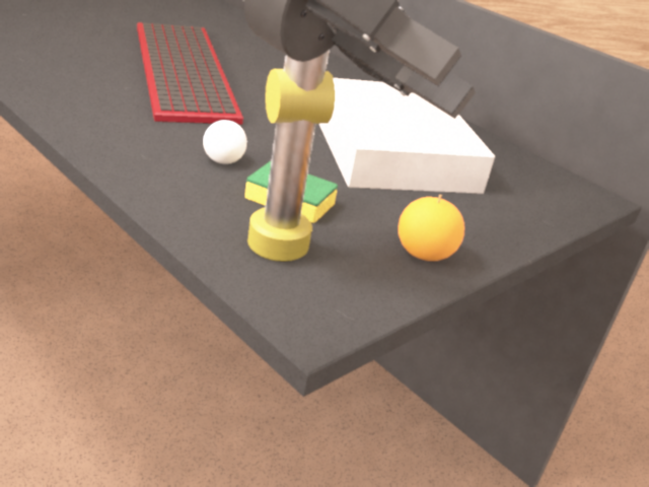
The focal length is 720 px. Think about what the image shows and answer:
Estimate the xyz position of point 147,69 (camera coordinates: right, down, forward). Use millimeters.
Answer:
(-291, -286, 1186)

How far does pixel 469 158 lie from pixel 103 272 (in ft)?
3.815

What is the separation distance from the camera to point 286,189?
76.0cm

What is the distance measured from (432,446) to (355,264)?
83.1cm

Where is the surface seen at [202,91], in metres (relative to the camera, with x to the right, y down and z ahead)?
(-0.192, -0.238, 1.134)

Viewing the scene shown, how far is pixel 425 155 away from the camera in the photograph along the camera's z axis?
3.180ft

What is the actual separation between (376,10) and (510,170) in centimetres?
73.8

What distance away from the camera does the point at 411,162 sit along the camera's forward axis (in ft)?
3.186

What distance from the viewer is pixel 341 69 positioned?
138.7 centimetres

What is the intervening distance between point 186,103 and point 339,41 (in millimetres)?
626

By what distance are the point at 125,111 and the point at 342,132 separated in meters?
0.327

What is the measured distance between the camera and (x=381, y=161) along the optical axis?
0.961 metres

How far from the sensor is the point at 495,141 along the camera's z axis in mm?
1199

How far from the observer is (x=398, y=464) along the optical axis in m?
1.461

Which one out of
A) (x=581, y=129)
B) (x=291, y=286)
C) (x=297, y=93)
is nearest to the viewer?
(x=297, y=93)

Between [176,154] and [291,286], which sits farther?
[176,154]

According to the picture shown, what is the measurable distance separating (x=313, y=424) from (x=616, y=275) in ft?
2.232

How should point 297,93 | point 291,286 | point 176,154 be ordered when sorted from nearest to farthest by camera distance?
point 297,93 → point 291,286 → point 176,154

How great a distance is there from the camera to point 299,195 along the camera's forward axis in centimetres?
77.0

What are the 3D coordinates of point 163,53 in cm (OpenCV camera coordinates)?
(-28.0, -33.1, 125.6)

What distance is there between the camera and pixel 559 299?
51.10 inches

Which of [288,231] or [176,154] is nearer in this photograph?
[288,231]

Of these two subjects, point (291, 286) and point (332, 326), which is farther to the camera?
point (291, 286)
